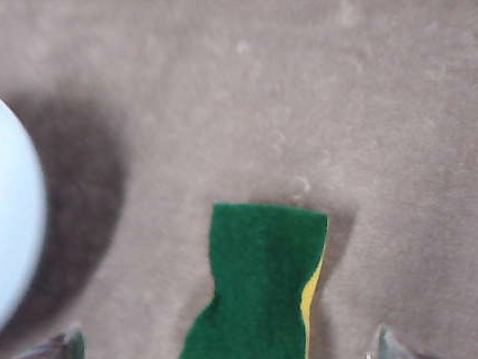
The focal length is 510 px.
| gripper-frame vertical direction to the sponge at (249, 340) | down |
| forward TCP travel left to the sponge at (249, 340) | 11cm |
